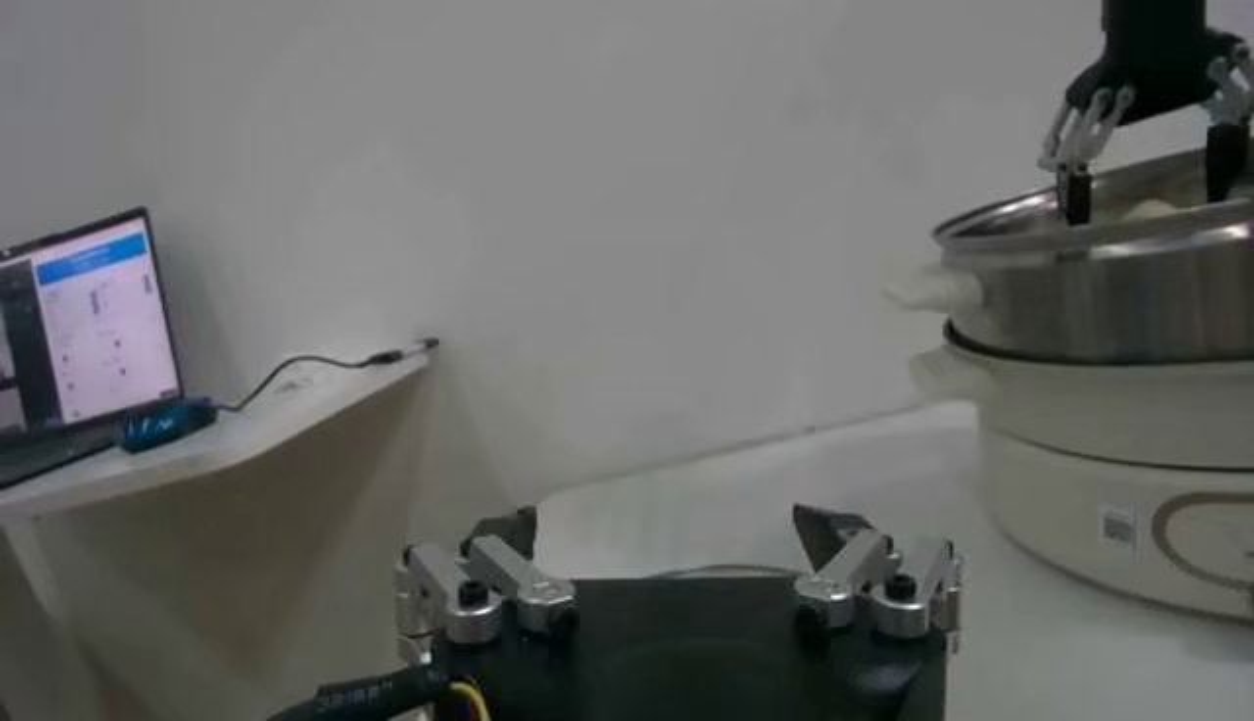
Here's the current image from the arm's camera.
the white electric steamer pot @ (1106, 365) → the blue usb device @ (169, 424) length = 70.8 cm
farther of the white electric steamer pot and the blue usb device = the blue usb device
